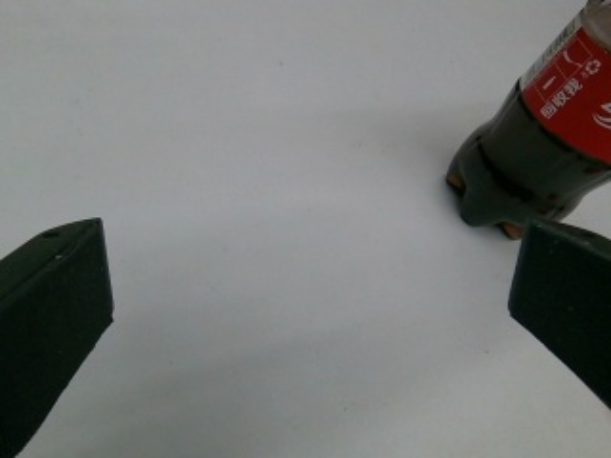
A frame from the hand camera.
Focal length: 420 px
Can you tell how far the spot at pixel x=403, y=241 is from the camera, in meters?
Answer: The depth is 0.209 m.
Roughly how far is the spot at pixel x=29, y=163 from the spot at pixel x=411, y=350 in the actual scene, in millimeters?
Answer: 181 mm or so.
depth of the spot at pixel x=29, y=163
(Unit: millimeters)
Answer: It's 170 mm away.
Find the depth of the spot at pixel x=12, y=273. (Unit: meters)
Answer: Estimated at 0.065 m.
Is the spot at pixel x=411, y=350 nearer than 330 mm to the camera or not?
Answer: Yes.
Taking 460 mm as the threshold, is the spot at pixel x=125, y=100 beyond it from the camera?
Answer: No.
